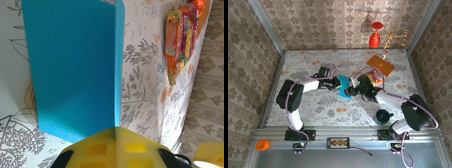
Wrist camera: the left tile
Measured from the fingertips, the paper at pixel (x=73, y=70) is 5.2 cm away.
